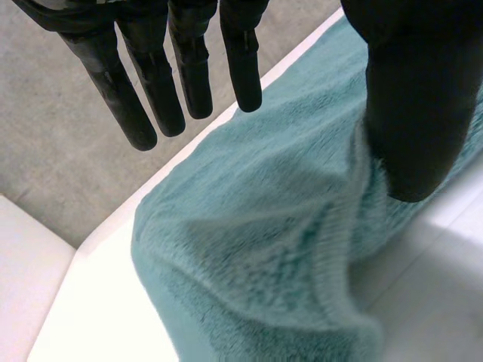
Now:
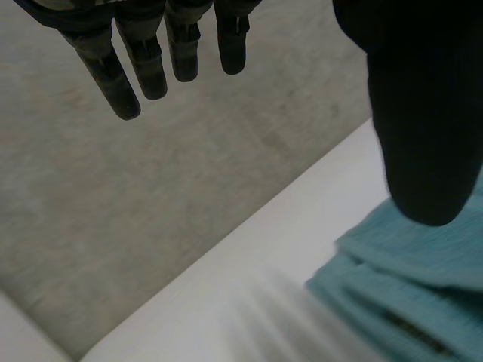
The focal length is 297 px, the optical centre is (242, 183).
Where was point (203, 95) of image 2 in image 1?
out of view
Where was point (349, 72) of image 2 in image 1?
out of view
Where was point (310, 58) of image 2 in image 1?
out of view
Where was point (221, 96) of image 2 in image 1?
out of view
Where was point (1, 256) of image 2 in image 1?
out of view
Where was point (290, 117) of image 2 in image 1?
out of view
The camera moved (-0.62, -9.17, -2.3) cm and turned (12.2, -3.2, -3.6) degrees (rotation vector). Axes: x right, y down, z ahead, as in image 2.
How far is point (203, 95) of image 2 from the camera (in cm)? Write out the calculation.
Same point in image 1: out of view, so can't triangulate
Depth: about 63.0 cm
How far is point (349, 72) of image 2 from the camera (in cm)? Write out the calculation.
Same point in image 1: out of view, so can't triangulate
Depth: about 71.5 cm
